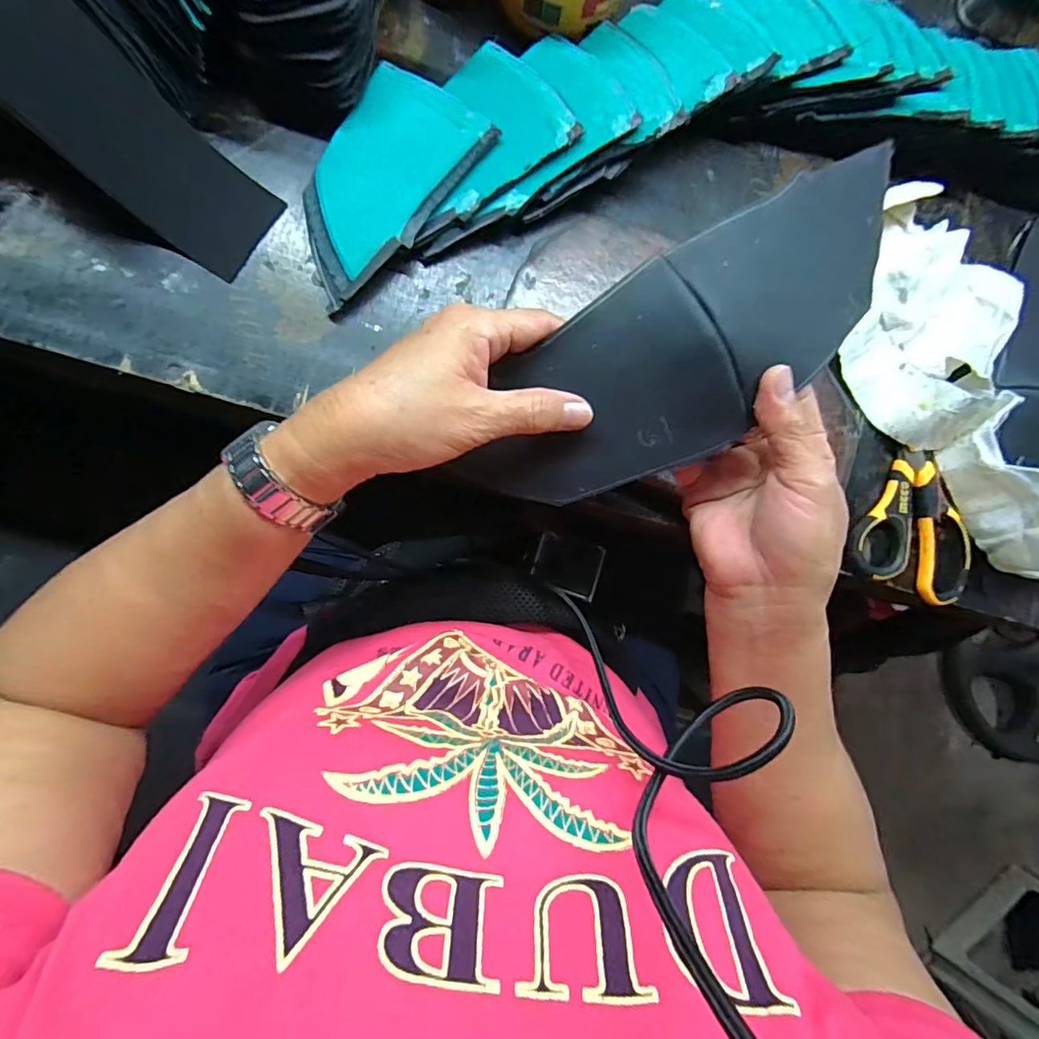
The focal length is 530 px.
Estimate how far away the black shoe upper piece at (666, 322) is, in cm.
26.4
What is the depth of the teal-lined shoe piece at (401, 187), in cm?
34.2
